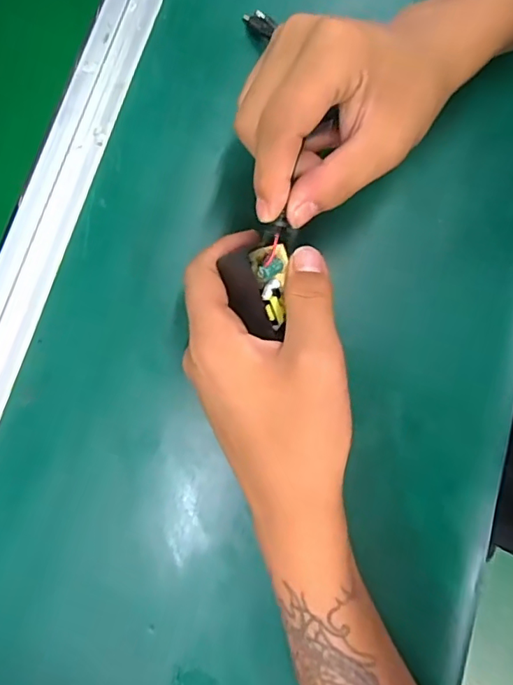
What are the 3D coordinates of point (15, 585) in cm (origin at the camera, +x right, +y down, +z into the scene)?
(-14.0, 13.7, 31.8)

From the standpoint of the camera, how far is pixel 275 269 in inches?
10.69

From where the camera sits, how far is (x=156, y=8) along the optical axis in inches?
13.35

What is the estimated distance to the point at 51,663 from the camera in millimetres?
325

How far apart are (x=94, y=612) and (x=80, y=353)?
0.149 m

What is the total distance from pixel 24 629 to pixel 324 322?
248 mm

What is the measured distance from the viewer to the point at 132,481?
1.079 ft

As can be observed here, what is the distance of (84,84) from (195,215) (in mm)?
122

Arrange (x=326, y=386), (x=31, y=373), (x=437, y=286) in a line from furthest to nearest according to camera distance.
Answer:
(x=437, y=286) → (x=31, y=373) → (x=326, y=386)

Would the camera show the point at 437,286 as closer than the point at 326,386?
No

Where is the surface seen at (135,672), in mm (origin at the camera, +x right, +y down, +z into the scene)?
(-71, 184, 329)

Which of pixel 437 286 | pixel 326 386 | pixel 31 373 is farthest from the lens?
pixel 437 286

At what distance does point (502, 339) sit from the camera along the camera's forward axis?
36.1cm

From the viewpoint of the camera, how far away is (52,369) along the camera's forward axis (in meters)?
0.323

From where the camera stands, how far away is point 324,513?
26.3cm

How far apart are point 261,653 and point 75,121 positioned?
35.1cm

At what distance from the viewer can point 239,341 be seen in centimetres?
26.0

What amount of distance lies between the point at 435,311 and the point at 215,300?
0.163 metres

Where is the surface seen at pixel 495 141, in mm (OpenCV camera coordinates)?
(162, -139, 356)

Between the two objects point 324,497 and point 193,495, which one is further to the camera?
point 193,495

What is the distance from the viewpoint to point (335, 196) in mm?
256

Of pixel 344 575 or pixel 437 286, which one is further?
pixel 437 286

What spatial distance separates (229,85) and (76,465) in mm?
270
